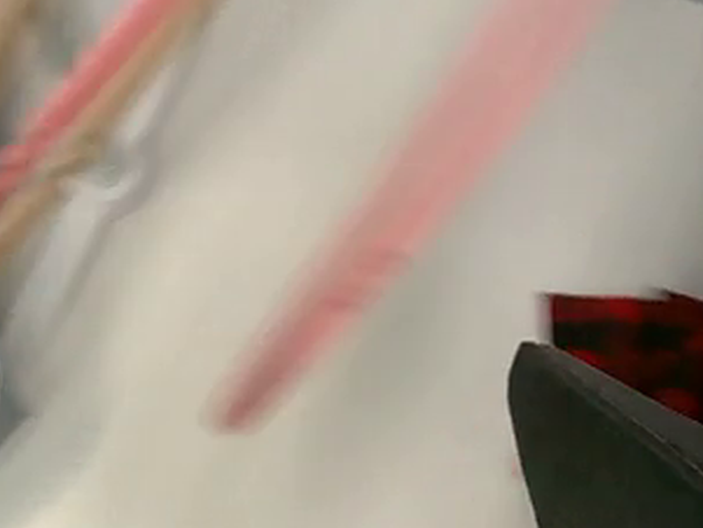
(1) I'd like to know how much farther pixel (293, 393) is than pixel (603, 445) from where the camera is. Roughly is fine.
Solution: Pixel (293, 393) sits 20 in further back.
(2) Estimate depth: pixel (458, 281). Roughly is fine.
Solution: 26 in or so.
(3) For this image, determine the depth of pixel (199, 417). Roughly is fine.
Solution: Around 24 in.
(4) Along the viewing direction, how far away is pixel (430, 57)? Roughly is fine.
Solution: The depth is 29 in.
